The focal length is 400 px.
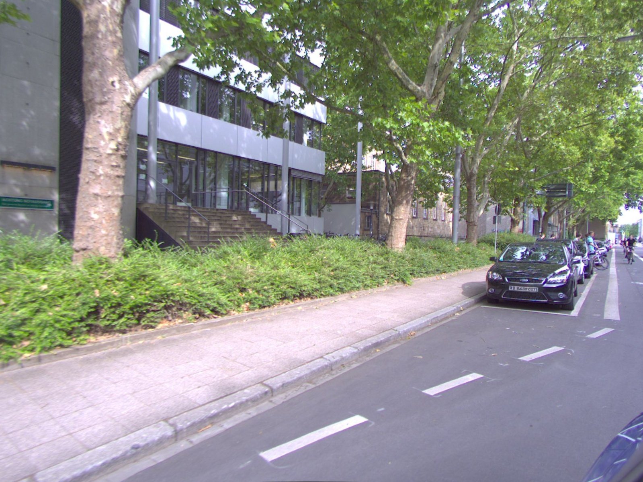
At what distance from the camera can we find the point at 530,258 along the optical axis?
9.69 m

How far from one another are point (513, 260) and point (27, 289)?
933 cm

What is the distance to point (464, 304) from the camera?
8.81 meters

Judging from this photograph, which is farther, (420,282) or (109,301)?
(420,282)

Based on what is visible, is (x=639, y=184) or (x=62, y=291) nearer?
(x=62, y=291)

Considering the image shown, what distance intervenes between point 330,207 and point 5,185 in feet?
92.7

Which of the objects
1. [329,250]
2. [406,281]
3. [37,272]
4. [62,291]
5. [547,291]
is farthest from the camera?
[406,281]

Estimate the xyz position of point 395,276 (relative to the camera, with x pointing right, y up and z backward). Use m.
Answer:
(1.98, -0.93, -10.80)

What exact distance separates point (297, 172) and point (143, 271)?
22.9m

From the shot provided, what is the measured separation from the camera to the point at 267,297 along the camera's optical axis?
6.70 metres

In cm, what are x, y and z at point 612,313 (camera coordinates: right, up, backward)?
(578, -139, -811)

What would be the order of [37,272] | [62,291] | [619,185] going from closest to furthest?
[62,291], [37,272], [619,185]

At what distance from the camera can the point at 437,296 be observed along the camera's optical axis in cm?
938

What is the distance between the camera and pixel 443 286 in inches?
431

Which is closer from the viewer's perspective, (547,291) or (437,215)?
(547,291)

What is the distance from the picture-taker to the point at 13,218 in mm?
10272

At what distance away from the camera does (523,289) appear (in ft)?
29.6

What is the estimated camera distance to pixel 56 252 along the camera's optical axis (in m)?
5.63

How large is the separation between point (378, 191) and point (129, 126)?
38.2 meters

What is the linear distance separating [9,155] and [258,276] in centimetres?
823

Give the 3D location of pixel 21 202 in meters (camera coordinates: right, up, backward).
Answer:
(-8.01, 0.98, -10.40)

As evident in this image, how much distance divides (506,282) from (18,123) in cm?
1272

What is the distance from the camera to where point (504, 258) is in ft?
32.3
